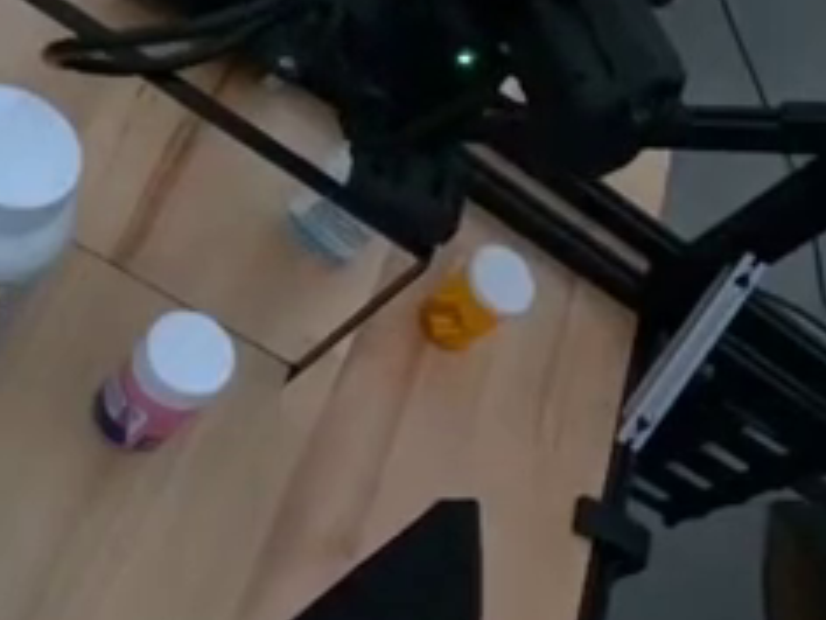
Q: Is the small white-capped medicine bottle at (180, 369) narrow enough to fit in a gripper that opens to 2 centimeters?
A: no
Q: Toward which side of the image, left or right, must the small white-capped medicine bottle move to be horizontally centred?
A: right
